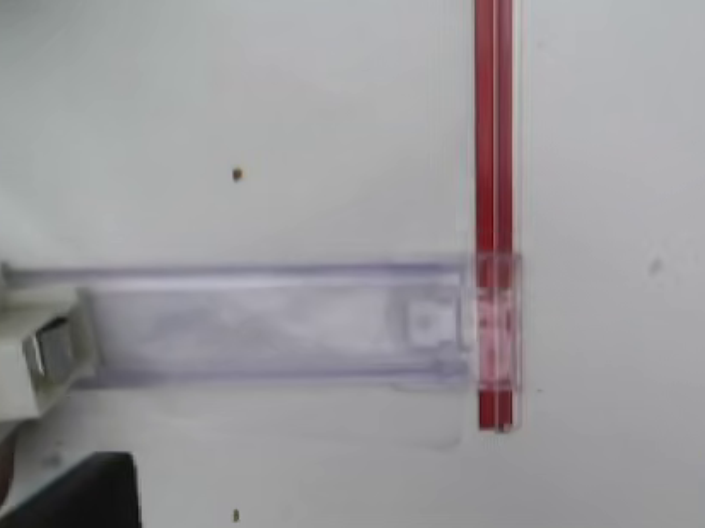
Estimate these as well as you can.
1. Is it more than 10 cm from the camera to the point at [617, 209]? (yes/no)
Yes.
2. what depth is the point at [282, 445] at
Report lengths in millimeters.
244 mm.
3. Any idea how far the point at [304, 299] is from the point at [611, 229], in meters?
0.087 m.
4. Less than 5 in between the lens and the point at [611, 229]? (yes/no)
No.
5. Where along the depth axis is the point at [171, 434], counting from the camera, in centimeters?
24.7 cm.
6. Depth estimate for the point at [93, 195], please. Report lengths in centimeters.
23.3 cm.
